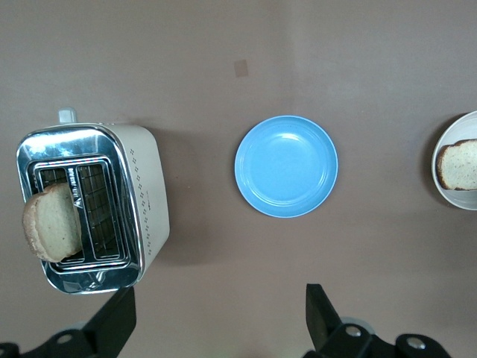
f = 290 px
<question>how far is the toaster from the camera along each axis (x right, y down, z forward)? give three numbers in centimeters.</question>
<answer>(-18.0, -2.5, 39.2)</answer>
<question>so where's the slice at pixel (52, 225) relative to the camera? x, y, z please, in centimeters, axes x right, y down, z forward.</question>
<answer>(-25.3, 5.8, 38.4)</answer>
